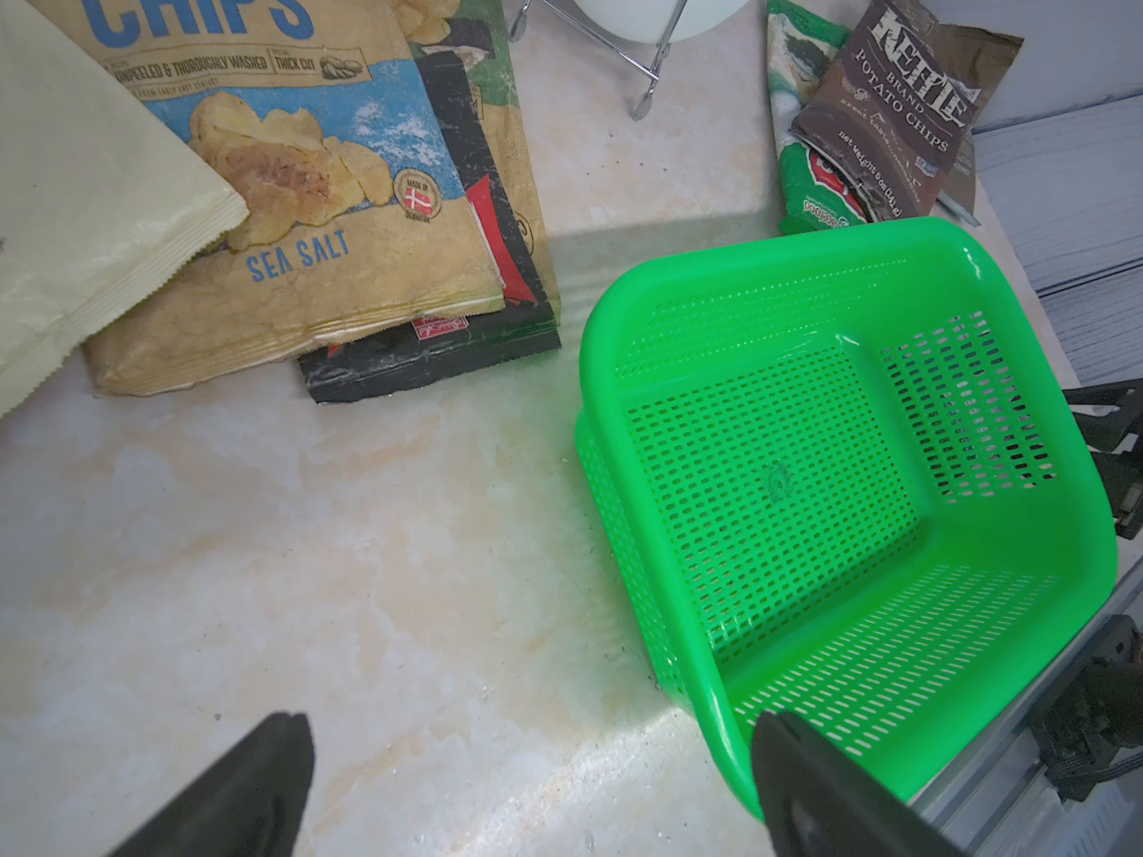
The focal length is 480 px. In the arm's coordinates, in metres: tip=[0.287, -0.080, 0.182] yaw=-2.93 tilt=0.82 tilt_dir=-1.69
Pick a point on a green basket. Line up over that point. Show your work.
Green basket: at (837, 462)
Where the gripper would land: (408, 651)
Offset right in the picture: about 0.324 m
Offset up in the picture: about 0.123 m
Picture right, in the arm's axes = (cos(yaw), sin(yaw)) = (cos(-2.93), sin(-2.93)) = (-0.978, -0.210)
Picture up, in the arm's axes = (-sin(yaw), cos(yaw)) = (0.210, -0.978)
Move = offset right * picture right + offset up * picture up = 0.324 * (-0.978, -0.210) + 0.123 * (0.210, -0.978) = (-0.291, -0.188) m
Target = tip + move = (0.287, -0.080) + (-0.291, -0.188) = (-0.004, -0.268) m
Length of the move = sqrt((-0.291)^2 + (-0.188)^2) = 0.346 m
Lined up before the move (within 0.02 m)? 0.346 >= 0.02, so no
